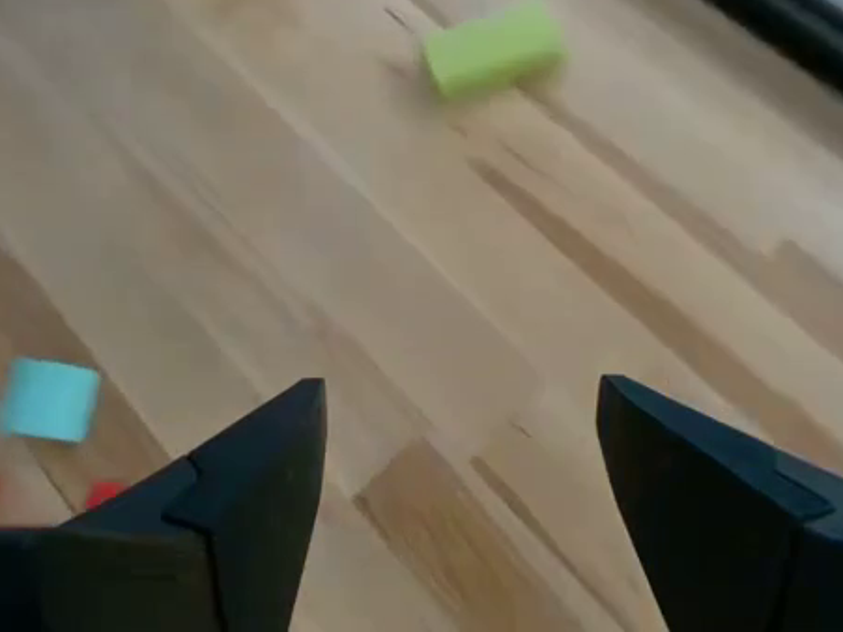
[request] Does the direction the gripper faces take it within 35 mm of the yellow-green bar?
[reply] No
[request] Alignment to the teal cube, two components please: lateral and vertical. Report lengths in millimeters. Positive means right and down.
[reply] [-157, 69]
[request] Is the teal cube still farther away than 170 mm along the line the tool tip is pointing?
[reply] No
